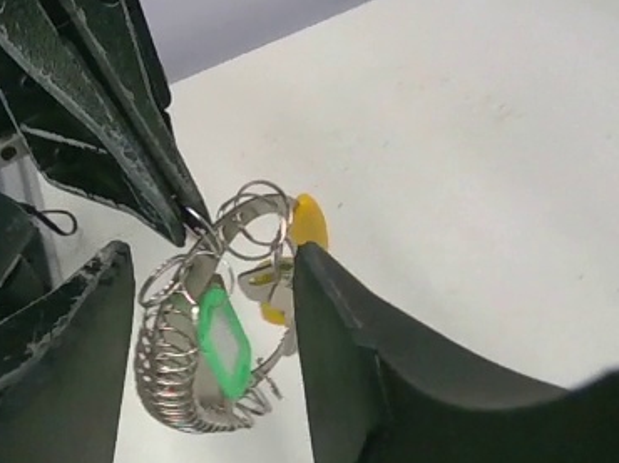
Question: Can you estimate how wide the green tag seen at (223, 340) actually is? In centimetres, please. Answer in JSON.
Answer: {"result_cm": 1.5}

